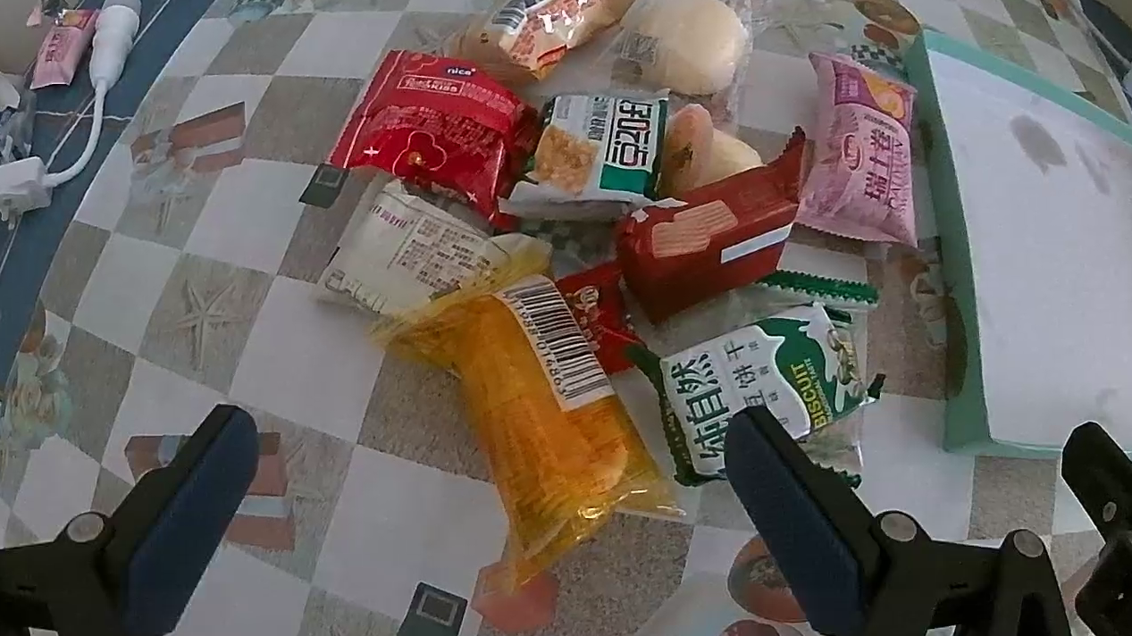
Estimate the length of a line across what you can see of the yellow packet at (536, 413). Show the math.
True span ≈ 4.6 cm
Edge pixels: (478, 445), (607, 375)
Apparent span = √((607 − 478)² + (445 − 375)²) = 147 px
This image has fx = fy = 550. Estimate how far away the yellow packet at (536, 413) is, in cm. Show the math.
Depth = focal length × true span / apparent span = 550 × 4.6 / 147 = 17.2 cm
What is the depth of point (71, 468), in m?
0.211
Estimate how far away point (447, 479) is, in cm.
19.4
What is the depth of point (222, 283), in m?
0.248
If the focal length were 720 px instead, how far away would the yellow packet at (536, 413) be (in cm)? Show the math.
Depth = focal length × true span / apparent span = 720 × 4.6 / 147 = 22.5 cm
